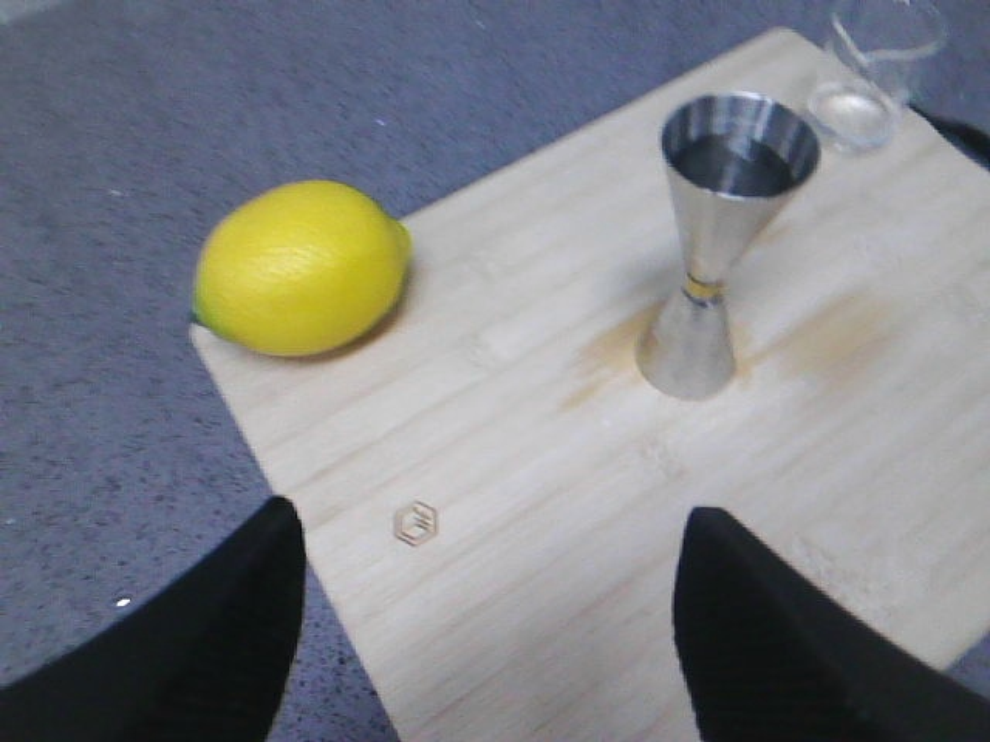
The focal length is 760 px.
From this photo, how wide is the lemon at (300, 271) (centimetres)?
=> To grasp the lemon at (300, 271), the gripper must open about 8.1 centimetres.
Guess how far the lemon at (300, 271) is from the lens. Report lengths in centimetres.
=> Relative to the camera, the lemon at (300, 271) sits at a depth of 28.8 centimetres.
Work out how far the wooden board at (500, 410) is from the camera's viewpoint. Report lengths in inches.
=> The wooden board at (500, 410) appears at a camera distance of 12.4 inches.
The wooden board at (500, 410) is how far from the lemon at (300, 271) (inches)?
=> Between the lemon at (300, 271) and the wooden board at (500, 410), the distance is 3.8 inches.
